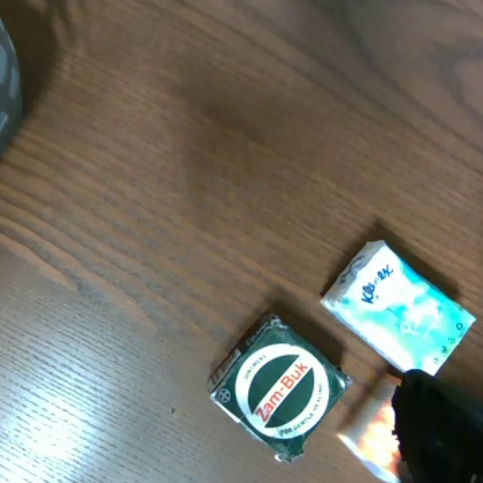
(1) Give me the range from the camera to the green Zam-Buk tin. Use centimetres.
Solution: 26.1 centimeters
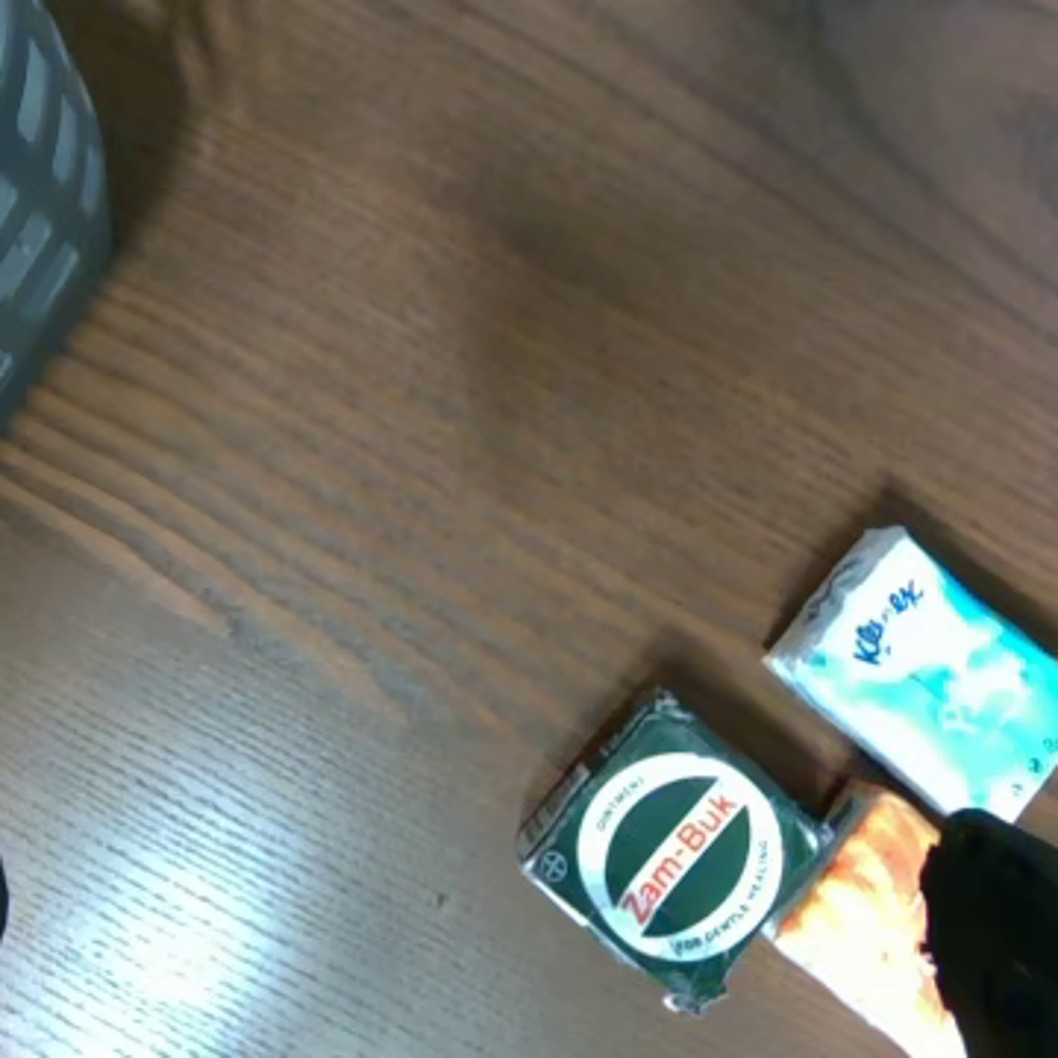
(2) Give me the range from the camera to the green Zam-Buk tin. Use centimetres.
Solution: 26.0 centimeters
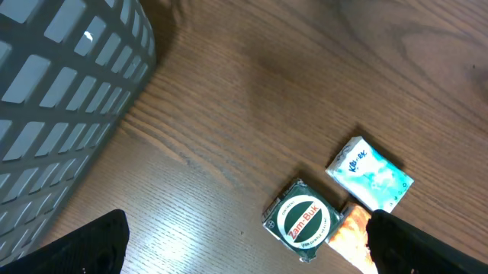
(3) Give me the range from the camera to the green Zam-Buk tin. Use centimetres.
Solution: 26.1 centimeters
